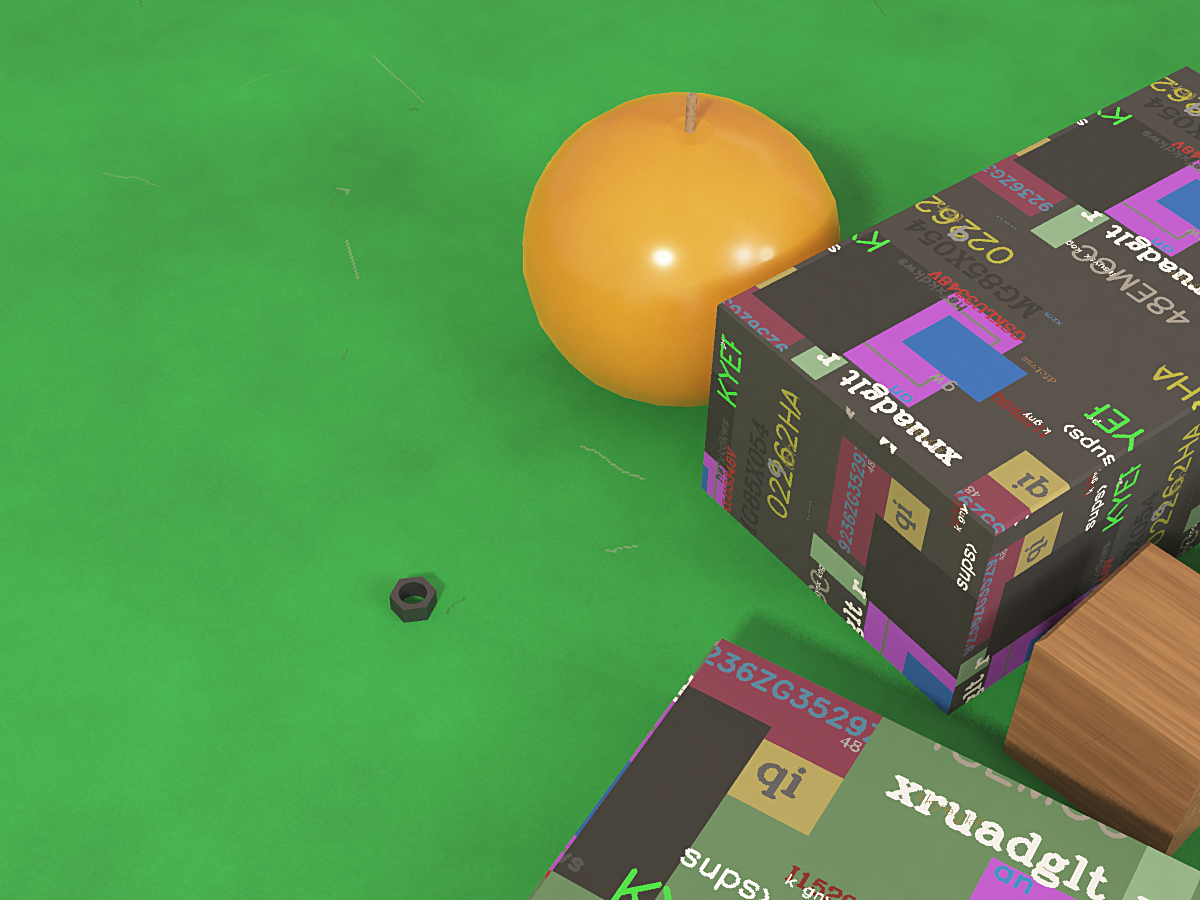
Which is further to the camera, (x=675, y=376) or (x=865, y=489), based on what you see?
(x=675, y=376)

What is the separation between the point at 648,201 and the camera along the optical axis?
1.428ft

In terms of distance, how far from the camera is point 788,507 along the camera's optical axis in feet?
1.427

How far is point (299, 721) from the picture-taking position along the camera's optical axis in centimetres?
41.4

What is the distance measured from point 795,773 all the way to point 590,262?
0.444ft

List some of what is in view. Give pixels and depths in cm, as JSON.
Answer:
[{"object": "nut", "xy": [409, 590], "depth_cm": 43.8}]

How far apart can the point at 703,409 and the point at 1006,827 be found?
15.6cm

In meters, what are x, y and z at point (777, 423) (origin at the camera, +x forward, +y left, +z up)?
(0.423, -0.041, 0.006)

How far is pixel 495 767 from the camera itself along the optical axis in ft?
1.334

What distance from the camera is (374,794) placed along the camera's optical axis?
0.401m

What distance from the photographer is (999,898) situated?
0.357m

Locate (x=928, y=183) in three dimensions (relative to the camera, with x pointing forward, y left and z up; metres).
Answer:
(0.556, -0.099, 0.081)

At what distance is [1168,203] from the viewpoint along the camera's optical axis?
17.71 inches

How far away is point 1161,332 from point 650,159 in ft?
0.411

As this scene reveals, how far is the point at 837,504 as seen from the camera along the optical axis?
417 millimetres

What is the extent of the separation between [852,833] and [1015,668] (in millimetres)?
81

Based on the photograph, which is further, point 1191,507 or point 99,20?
point 99,20

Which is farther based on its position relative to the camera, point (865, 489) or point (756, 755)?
point (865, 489)
